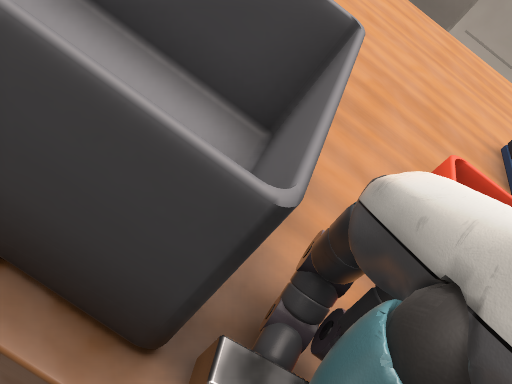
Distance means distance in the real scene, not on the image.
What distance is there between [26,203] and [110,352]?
0.062 meters

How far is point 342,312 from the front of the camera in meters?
0.196

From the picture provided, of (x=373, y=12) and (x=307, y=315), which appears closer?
(x=307, y=315)

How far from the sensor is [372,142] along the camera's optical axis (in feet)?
1.337

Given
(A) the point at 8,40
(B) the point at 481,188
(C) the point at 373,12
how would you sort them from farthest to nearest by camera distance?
1. (C) the point at 373,12
2. (B) the point at 481,188
3. (A) the point at 8,40

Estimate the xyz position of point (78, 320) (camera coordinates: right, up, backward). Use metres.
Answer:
(-0.065, -0.047, -0.179)

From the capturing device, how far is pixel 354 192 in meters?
0.341

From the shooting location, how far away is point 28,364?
0.161m

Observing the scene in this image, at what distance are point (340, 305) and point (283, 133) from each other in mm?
96

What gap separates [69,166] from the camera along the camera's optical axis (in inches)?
5.51

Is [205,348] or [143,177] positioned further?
[205,348]

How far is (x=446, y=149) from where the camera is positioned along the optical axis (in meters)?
0.489

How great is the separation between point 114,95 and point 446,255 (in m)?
0.086

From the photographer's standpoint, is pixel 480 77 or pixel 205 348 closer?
pixel 205 348

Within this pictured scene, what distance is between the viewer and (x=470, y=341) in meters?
0.083

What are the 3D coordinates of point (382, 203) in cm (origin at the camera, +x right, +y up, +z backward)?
(3.5, -0.3, -13.7)

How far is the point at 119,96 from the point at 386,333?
3.26 inches

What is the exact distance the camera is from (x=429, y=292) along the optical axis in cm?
9.6

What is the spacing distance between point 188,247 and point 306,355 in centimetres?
10.9

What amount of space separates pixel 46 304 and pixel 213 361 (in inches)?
2.49

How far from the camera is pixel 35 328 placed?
169mm

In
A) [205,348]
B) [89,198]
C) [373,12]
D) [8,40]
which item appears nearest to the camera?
[8,40]

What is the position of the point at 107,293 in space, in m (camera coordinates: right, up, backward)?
(-0.051, -0.035, -0.167)
